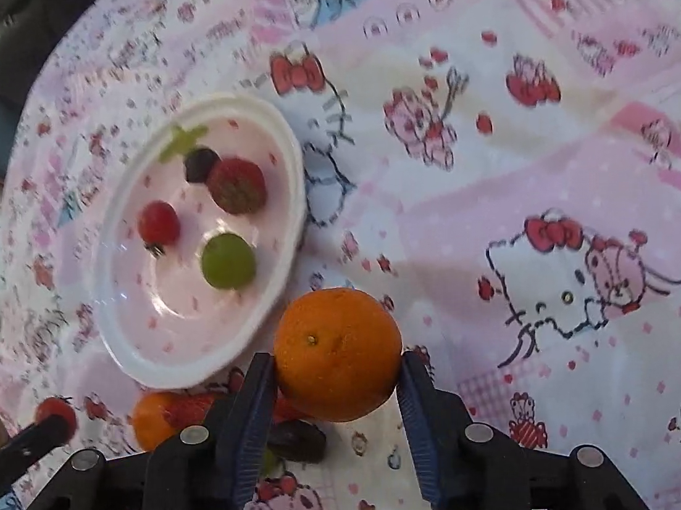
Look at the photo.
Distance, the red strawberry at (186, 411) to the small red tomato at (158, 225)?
About 12.9 centimetres.

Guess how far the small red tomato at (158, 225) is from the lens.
About 24.4 centimetres.

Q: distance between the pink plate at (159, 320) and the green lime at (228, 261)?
About 8.8 centimetres.

